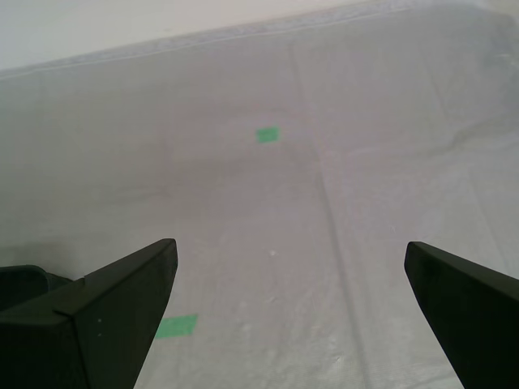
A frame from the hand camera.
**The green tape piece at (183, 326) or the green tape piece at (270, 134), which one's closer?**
The green tape piece at (183, 326).

